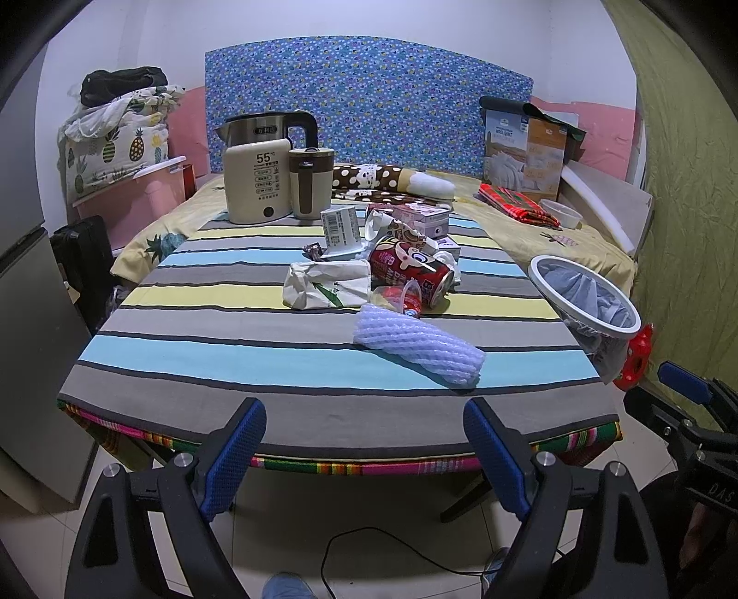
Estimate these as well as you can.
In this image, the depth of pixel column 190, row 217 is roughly 69.8 centimeters.
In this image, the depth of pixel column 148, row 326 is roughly 25.1 centimeters.
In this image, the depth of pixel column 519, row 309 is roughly 32.4 centimeters.
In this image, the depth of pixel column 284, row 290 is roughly 29.5 centimeters.
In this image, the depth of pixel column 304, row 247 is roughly 41.5 centimeters.
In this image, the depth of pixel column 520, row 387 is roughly 22.4 centimeters.
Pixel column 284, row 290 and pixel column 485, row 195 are 112.3 centimeters apart.
